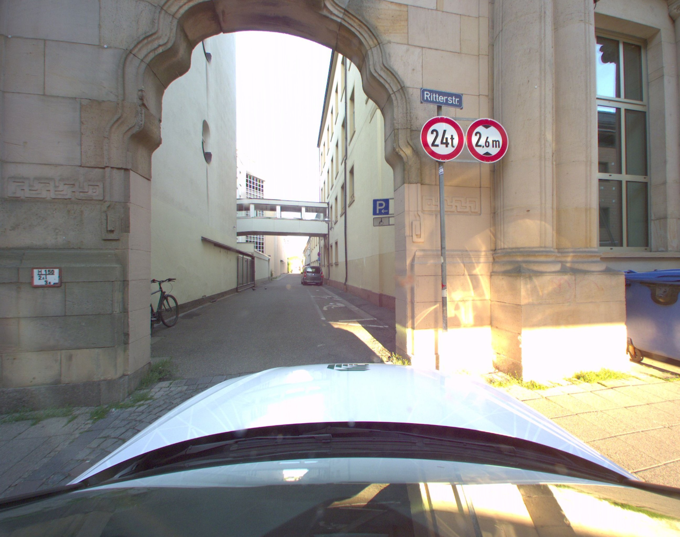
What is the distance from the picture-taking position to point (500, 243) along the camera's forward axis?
3.59 m

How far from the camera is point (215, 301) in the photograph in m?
9.86

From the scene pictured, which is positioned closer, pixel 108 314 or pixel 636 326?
pixel 108 314

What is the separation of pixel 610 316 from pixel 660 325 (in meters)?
0.63

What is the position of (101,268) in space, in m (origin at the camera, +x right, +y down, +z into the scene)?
(-2.65, 0.02, 2.78)

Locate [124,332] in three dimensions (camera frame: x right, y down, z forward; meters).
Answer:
(-2.47, 0.73, 2.86)

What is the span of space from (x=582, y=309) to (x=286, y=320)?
5.57 metres

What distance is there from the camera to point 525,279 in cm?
318

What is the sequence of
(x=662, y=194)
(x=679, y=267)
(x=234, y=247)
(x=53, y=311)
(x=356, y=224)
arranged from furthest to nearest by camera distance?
(x=234, y=247), (x=356, y=224), (x=662, y=194), (x=679, y=267), (x=53, y=311)

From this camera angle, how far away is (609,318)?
342cm

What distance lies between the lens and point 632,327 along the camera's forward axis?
3663mm

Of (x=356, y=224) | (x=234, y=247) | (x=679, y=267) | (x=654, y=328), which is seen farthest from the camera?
(x=234, y=247)

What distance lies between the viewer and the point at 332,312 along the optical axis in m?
7.63

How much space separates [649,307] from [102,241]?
699cm

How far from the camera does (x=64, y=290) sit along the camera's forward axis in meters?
2.72

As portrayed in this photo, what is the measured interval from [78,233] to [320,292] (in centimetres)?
1227

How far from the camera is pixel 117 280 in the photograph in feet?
9.19

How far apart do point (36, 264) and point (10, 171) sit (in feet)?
3.41

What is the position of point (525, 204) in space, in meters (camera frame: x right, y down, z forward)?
(2.37, -0.81, 3.35)

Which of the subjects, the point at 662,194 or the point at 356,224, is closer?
the point at 662,194

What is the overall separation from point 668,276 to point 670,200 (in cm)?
227

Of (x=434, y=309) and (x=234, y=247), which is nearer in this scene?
(x=434, y=309)

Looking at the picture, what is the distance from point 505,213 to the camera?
3.51m
